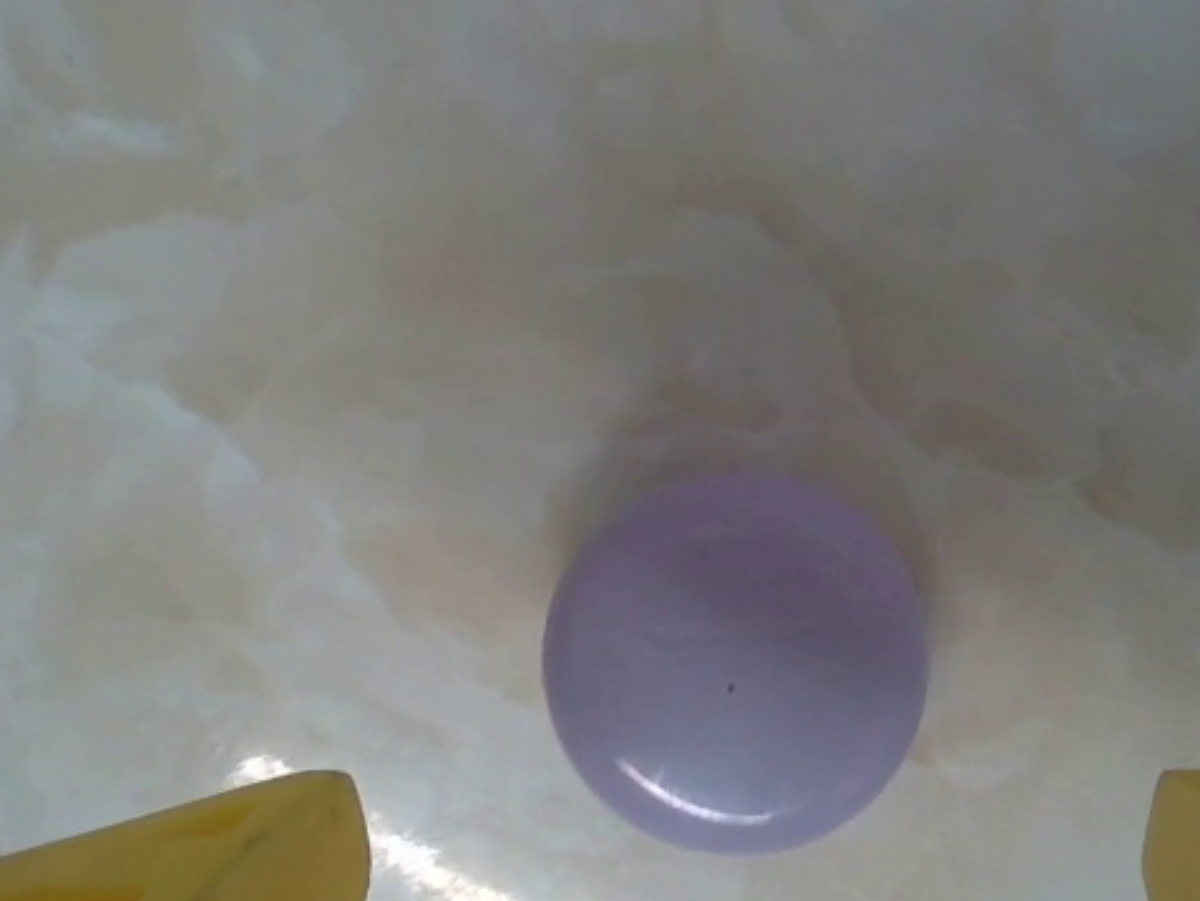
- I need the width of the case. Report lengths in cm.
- 4.8 cm
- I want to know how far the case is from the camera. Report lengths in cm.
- 12.0 cm
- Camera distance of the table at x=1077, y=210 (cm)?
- 13.4 cm
